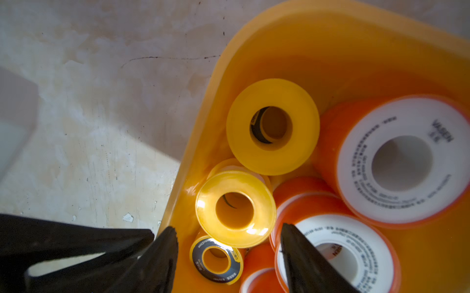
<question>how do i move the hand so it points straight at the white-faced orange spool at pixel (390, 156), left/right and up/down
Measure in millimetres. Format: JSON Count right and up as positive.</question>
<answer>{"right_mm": 102, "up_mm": 33}</answer>
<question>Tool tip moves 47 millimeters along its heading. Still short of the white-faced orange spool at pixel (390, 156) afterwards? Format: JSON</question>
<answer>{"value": false}</answer>
